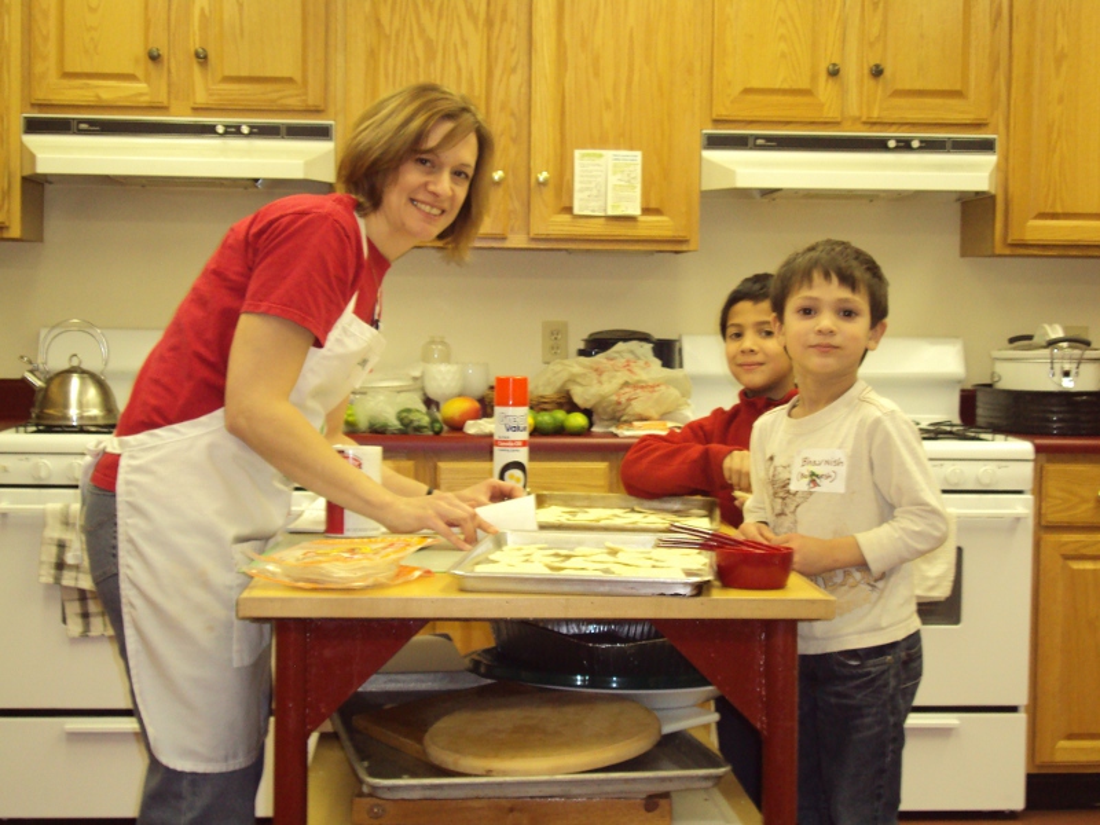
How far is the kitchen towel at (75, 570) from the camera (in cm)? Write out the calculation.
Edges: (50, 503), (84, 637)
Actual size ≈ 31.1 cm
Apparent size = √((84 − 50)² + (637 − 503)²) = 138 px
Focal length ≈ 1080 px
Depth = focal length × actual size / apparent size = 1080 × 31.1 / 138 = 243.4 cm
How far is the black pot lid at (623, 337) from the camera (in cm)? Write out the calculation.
Edges: (586, 336), (654, 337)
Actual size ≈ 19.8 cm
Apparent size = √((654 − 586)² + (337 − 336)²) = 68 px
Depth = focal length × actual size / apparent size = 1080 × 19.8 / 68 = 314.5 cm
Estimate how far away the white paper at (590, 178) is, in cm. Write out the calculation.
Edges: (591, 149), (589, 216)
Actual size ≈ 18.1 cm
Apparent size = √((591 − 589)² + (216 − 149)²) = 67 px
Depth = focal length × actual size / apparent size = 1080 × 18.1 / 67 = 291.8 cm
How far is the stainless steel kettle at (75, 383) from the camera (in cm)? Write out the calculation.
Edges: (69, 319), (69, 429)
Actual size ≈ 27.6 cm
Apparent size = 429 − 319 = 110 px
Depth = focal length × actual size / apparent size = 1080 × 27.6 / 110 = 271.0 cm
